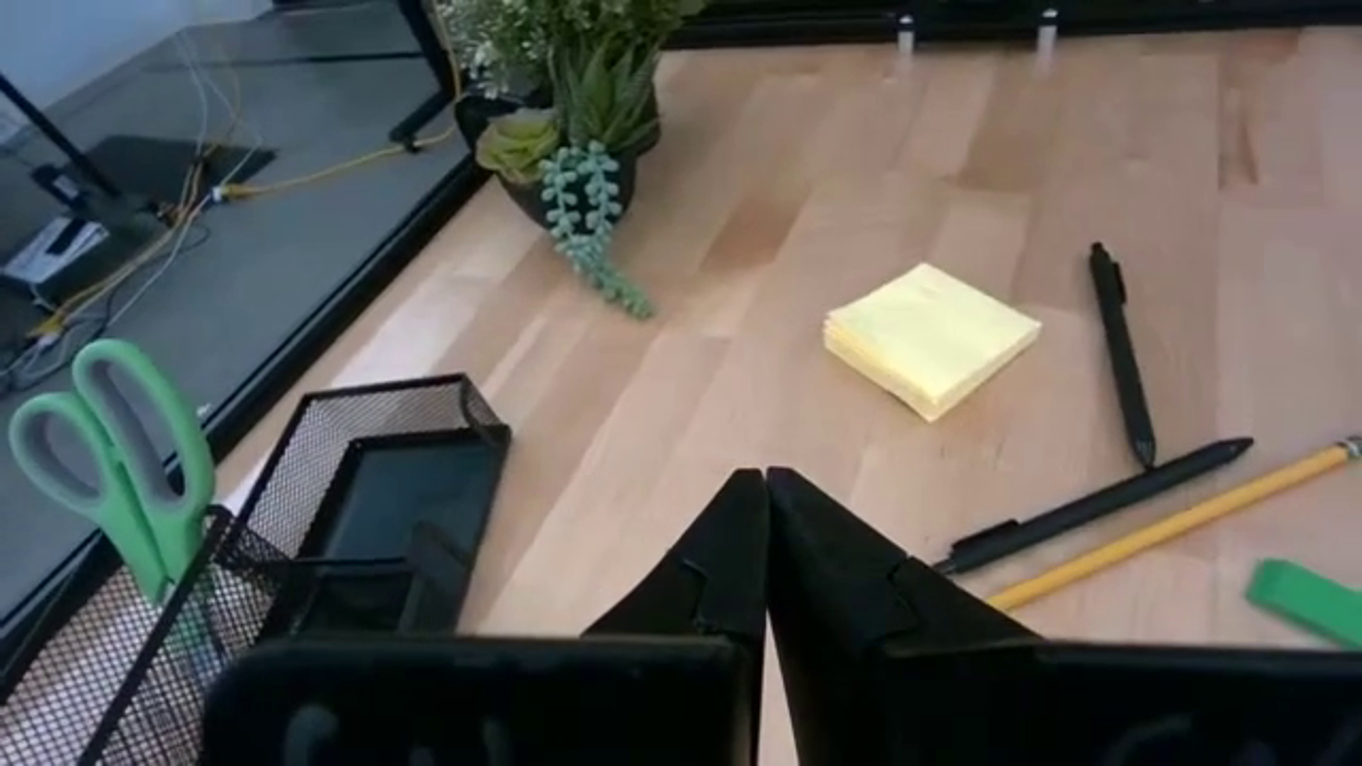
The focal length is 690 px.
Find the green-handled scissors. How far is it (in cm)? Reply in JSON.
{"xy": [150, 518], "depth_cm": 25.8}
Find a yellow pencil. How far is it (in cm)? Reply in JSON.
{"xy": [1060, 581], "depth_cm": 27.0}
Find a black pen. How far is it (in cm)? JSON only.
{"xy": [1109, 284], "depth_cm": 35.7}
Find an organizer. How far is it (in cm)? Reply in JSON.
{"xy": [124, 688], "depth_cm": 22.4}
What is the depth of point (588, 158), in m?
0.455
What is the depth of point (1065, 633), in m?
0.260
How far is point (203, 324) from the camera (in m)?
2.251
